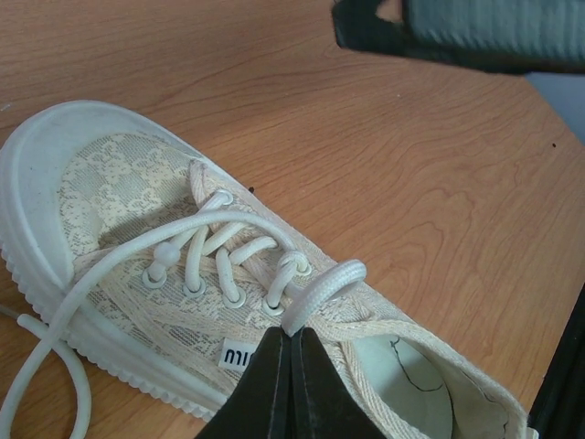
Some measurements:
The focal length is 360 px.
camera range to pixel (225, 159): 9.1 inches.
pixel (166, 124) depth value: 8.8 inches.
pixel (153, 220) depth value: 6.3 inches.
